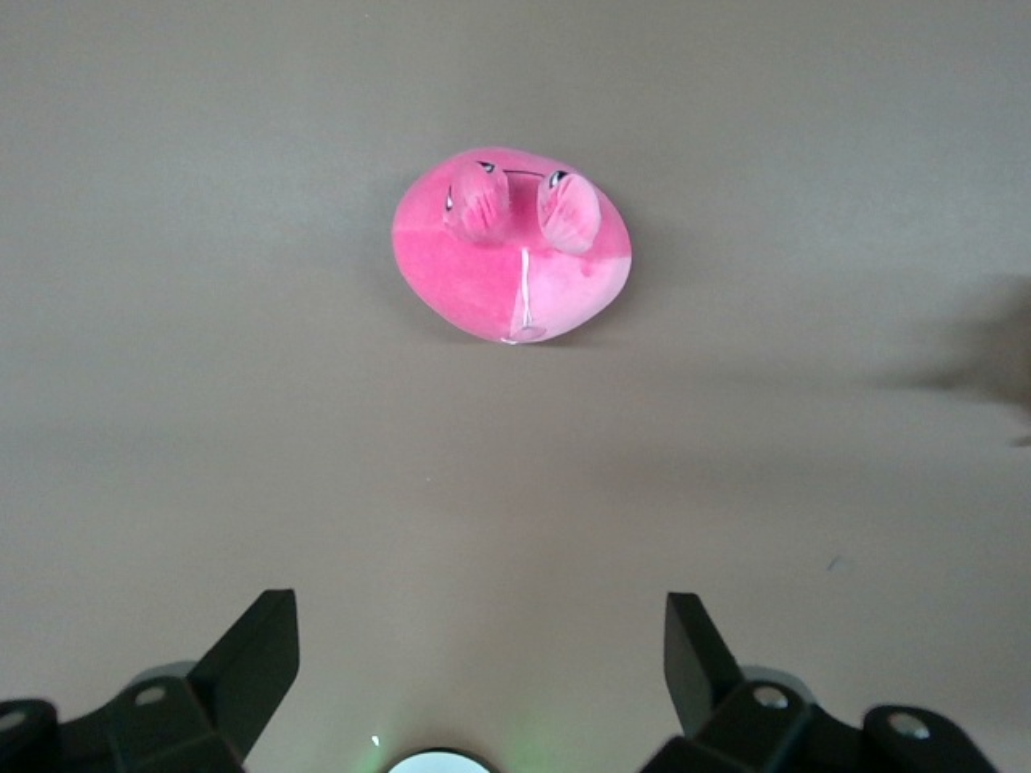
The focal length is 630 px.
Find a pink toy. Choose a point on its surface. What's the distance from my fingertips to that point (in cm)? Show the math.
Where the fingertips would meet: pixel (481, 629), depth ≈ 16.4 cm
Pink toy: pixel (509, 245), depth ≈ 42.9 cm
Ahead = object depth − fingertip depth = 42.9 − 16.4 = 26.5 cm
Right of the fingertips ≈ 0.3 cm
Down from the fingertips ≈ -16.4 cm
Straight-line distance = √(ahead² + right² + down²) = √(26.5² + 0.3² + (-16.4)²) = 31.2 cm
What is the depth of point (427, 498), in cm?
62.0
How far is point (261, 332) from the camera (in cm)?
59.4
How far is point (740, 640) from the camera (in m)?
0.637
